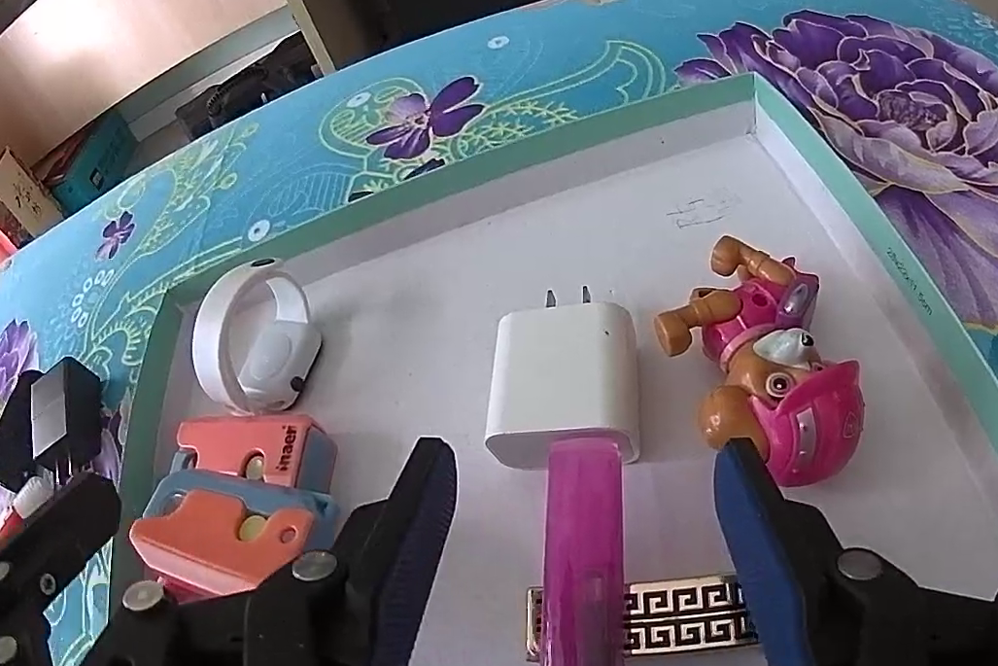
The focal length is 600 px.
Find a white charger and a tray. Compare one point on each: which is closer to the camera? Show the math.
White charger: at (564, 369), depth ~ 16.5 cm
Tray: at (618, 203), depth ~ 23.7 cm
Depths: 16.5 < 23.7
Answer: white charger
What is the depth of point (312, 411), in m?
0.208
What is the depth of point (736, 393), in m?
0.144
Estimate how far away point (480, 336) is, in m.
0.212
